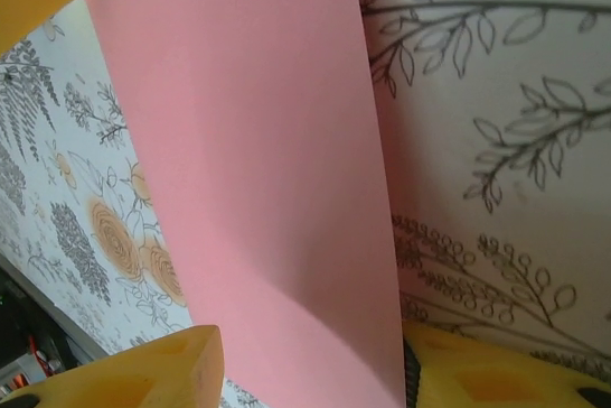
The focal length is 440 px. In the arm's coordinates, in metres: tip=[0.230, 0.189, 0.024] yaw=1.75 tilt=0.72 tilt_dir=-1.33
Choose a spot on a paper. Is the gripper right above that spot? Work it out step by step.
Paper: pixel (252, 131)
Spot straight below the gripper: (343, 307)
Gap right in the picture ≈ -0.027 m
Gap up in the picture ≈ 0.037 m
Picture right, in the arm's axes = (cos(yaw), sin(yaw)) = (cos(1.75), sin(1.75)) = (-0.178, 0.984)
Picture up, in the arm's axes = (-sin(yaw), cos(yaw)) = (-0.984, -0.178)
Move = gap right × picture right + gap up × picture up = -0.027 × (-0.178, 0.984) + 0.037 × (-0.984, -0.178) = (-0.032, -0.033) m
New position = tip + move = (0.230, 0.189) + (-0.032, -0.033) = (0.198, 0.156) m
Length of the move = √((-0.032)² + (-0.033)²) = 0.046 m
Lined up (within 0.02 m)? 0.046 ≥ 0.02, so no
